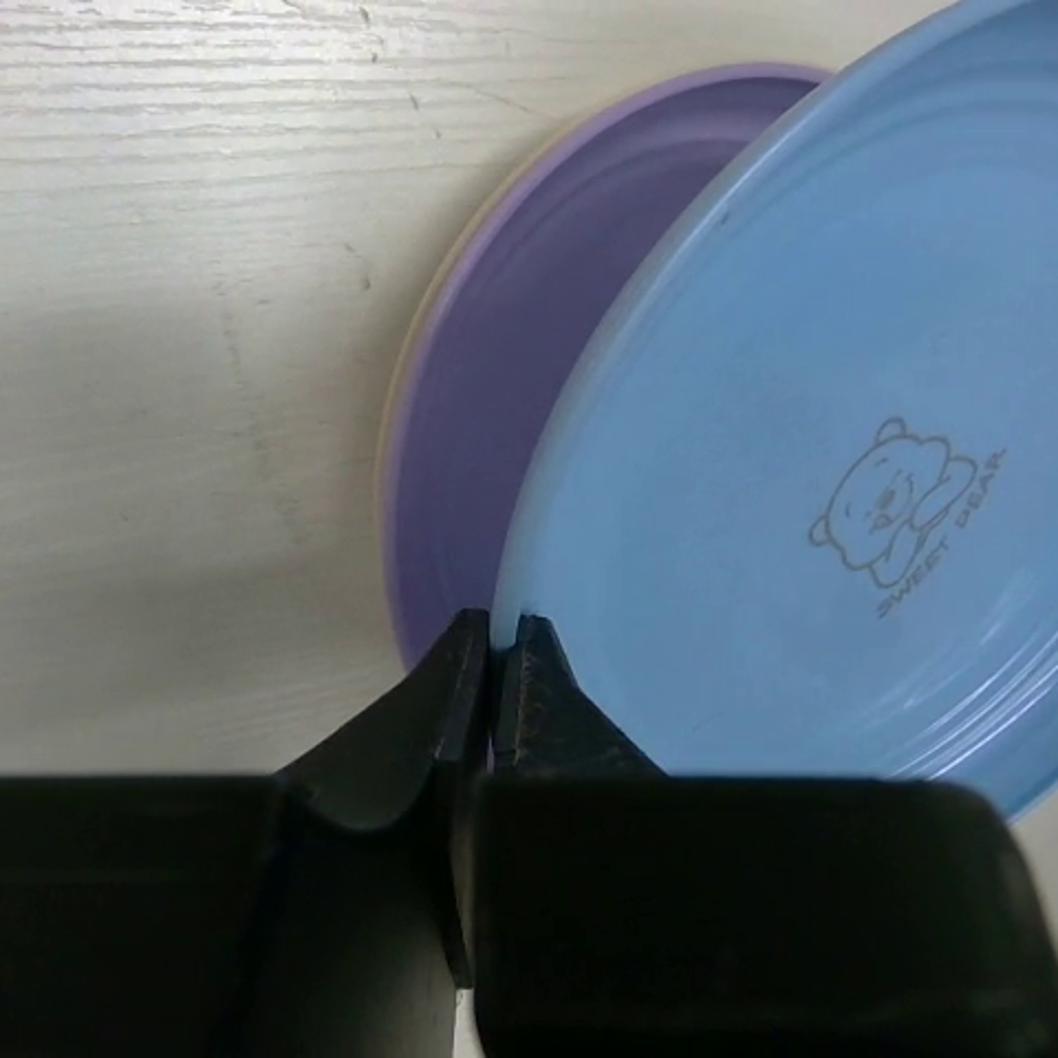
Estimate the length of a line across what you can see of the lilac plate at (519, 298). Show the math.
True size ≈ 12.4 cm
Edge pixels: (383, 567), (696, 74)
Size in pixels = sqrt((696 - 383)^2 + (567 - 74)^2) = 584 px
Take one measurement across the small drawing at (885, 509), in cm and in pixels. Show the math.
True size ≈ 3.2 cm
Edge pixels: (846, 567), (937, 437)
Size in pixels = sqrt((937 - 846)^2 + (567 - 437)^2) = 159 px
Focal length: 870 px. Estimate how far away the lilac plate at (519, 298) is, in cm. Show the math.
Depth = focal length * true size / size in pixels = 870 * 12.4 / 584 = 18.5 cm
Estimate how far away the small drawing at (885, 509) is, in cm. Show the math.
Depth = focal length * true size / size in pixels = 870 * 3.2 / 159 = 17.5 cm
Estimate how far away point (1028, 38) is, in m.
0.128
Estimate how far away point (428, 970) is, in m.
0.078
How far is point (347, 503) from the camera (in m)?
0.212
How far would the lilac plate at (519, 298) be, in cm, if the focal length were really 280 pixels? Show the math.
Depth = focal length * true size / size in pixels = 280 * 12.4 / 584 = 5.9 cm
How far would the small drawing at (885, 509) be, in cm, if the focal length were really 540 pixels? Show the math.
Depth = focal length * true size / size in pixels = 540 * 3.2 / 159 = 10.9 cm
